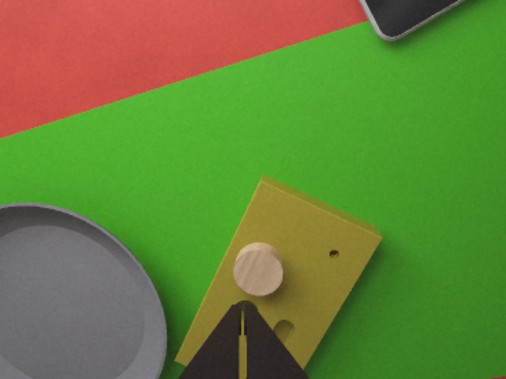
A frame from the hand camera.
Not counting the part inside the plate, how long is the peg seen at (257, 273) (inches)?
0.5
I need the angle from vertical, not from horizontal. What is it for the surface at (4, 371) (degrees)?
63
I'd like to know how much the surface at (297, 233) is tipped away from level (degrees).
0
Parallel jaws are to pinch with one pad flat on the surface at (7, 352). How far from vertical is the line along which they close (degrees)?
1
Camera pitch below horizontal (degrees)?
74
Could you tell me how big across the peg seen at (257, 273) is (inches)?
1.3
